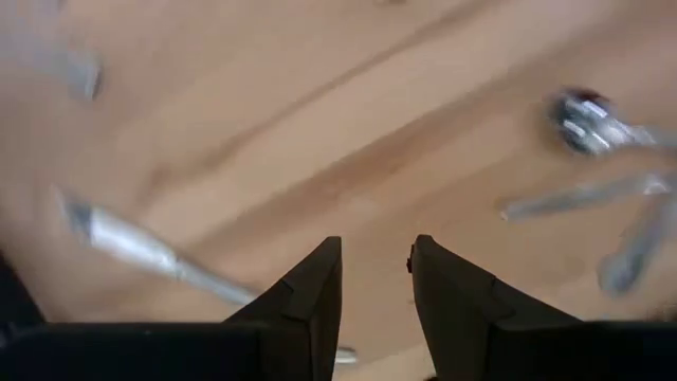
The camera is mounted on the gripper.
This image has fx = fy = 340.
Question: Say which is nearer to the lens: the spot at 34,96 or the spot at 303,354.
Answer: The spot at 303,354.

Question: What depth does the camera see the spot at 91,121 at?
Answer: Around 24.4 centimeters.

Question: how far apart the spot at 54,185 and the spot at 58,126
Answer: Around 4.5 centimeters.

Question: I want to know how far the spot at 359,329 is from the spot at 34,96.
Answer: Around 28.9 centimeters.

Question: Give me the depth of the spot at 419,211.
Answer: Around 22.7 centimeters.

Question: Distance of the spot at 359,329 from the lens?
Answer: Around 24.4 centimeters.

